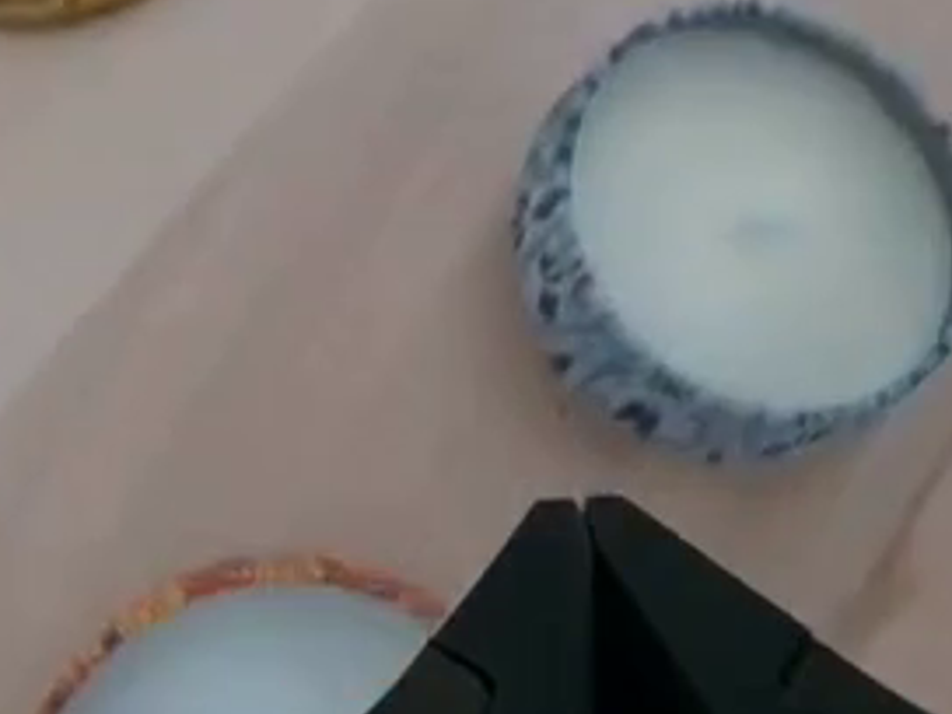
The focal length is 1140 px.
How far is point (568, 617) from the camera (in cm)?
7.9
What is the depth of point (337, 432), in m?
0.166
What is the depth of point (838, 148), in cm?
15.9
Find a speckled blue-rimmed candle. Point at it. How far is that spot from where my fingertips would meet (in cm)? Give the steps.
Where the fingertips would meet: pixel (569, 538), depth ≈ 11.0 cm
Speckled blue-rimmed candle: pixel (747, 194), depth ≈ 15.6 cm
Ahead = object depth - fingertip depth = 15.6 - 11.0 = 4.6 cm
Right of the fingertips ≈ 2.9 cm
Down from the fingertips ≈ -3.9 cm
Straight-line distance = sqrt(ahead^2 + right^2 + down^2) = sqrt(4.6^2 + 2.9^2 + (-3.9)^2) = 6.7 cm
